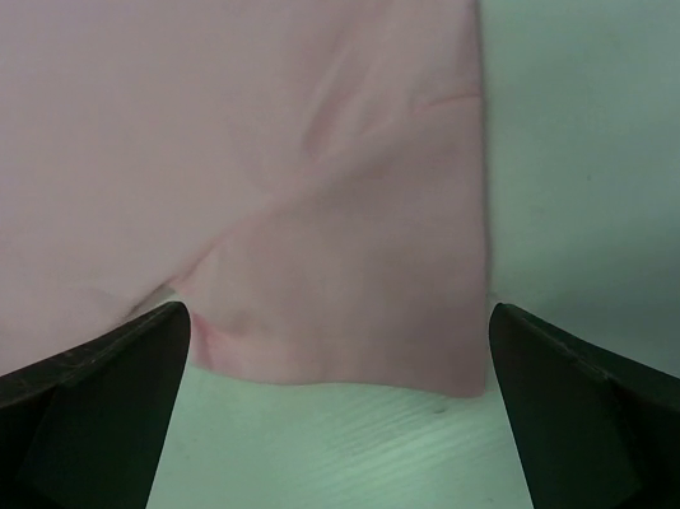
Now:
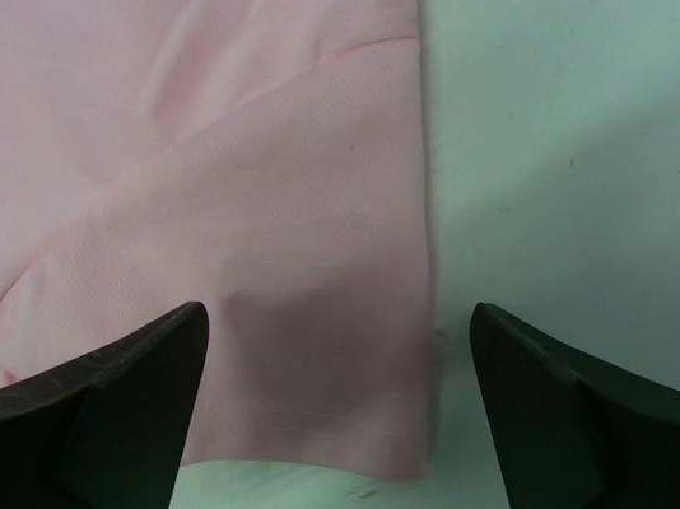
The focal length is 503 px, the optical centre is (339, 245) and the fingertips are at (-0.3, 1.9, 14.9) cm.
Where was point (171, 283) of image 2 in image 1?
[308, 260]
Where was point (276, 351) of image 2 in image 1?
[377, 308]
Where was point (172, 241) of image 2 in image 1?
[310, 231]
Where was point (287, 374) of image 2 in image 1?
[384, 323]
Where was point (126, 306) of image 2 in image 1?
[279, 274]
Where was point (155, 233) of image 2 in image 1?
[299, 225]
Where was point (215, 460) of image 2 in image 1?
[333, 382]
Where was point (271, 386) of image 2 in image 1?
[371, 333]
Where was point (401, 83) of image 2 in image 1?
[468, 125]
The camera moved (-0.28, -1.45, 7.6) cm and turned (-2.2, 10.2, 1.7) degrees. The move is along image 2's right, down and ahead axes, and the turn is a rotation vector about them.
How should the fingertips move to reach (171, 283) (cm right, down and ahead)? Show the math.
Match in image 1: (308, 260)
Lens distortion: small
Without the rotation = (308, 260) rotated by (2.2, -10.2, -1.7) degrees = (216, 243)
Parallax in x = 216 − 171 = 45 px
Pixels from centre = 216 − 339 = -123 px
Depth = (focal length × move right − pixels from centre × move ahead) / parallax = (503 × (-0.28) − (-123) × 7.6) / 45 = (-140.84 − (-934.8)) / 45 = 793.96 / 45 = 17.6 cm
Right of the camera = (x − centre x) × depth / focal length = (171 − 339) × 17.6 / 503 = -5.9 cm
Down from the camera = (y − centre y) × depth / focal length = (283 − 245) × 17.6 / 503 = 1.3 cm
From the fingertips = (right, down, depth) − fingertips = (-5.9, 1.3, 17.6) − (-0.3, 1.9, 14.9) = (-5.6, -0.6, 2.7) cm
Is that point where the fingertips would close? no
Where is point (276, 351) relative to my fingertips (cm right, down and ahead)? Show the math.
Match in image 1: (377, 308)
Lens distortion: small
Without the rotation = (377, 308) rotated by (2.2, -10.2, -1.7) degrees = (289, 289)
Parallax in y = 289 − 351 = -62 px
Pixels from centre = 289 − 245 = 44 px
Depth = (focal length × move down − pixels from centre × move ahead) / parallax = (503 × (-1.45) − 44 × 7.6) / (-62) = (-729.35 − 334.4) / (-62) = -1063.75 / (-62) = 17.2 cm
Right of the camera = (x − centre x) × depth / focal length = (276 − 339) × 17.2 / 503 = -2.2 cm
Down from the camera = (y − centre y) × depth / focal length = (351 − 245) × 17.2 / 503 = 3.6 cm
From the fingertips = (right, down, depth) − fingertips = (-2.2, 3.6, 17.2) − (-0.3, 1.9, 14.9) = (-1.9, 1.7, 2.3) cm
Is that point where the fingertips would close? no
